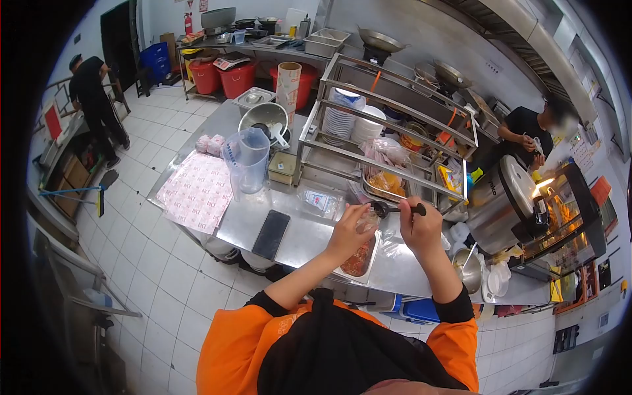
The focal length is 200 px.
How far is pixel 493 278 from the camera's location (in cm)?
67.0

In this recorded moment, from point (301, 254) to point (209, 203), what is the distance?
1.201 feet

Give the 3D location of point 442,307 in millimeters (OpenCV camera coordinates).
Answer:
(224, 235, 335)

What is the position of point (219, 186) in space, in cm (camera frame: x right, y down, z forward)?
(-42.0, -3.6, 64.3)

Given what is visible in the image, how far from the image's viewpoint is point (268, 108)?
719 mm

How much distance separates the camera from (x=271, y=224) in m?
0.605

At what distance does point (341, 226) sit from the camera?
42.4cm

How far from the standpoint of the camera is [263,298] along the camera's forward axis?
1.196 feet

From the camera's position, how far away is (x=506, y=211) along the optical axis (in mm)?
626

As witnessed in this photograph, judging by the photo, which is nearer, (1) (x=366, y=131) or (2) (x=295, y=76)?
(2) (x=295, y=76)

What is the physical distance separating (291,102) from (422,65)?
63.47 inches

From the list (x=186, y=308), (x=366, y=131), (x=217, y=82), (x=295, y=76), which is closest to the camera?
(x=295, y=76)

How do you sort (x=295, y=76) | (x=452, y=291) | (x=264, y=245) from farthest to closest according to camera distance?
(x=295, y=76)
(x=264, y=245)
(x=452, y=291)

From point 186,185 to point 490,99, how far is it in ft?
9.857

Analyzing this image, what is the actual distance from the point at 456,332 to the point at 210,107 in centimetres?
278.6

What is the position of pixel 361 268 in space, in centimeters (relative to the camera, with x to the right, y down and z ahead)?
(7.5, 21.5, 57.0)

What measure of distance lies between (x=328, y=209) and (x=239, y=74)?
78.28 inches

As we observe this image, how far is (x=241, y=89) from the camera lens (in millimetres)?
1923

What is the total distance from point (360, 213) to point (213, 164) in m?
0.614

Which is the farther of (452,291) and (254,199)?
(254,199)

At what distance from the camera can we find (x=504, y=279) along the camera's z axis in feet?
2.215

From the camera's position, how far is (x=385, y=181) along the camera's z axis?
677 mm

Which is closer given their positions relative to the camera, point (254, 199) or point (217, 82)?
point (254, 199)
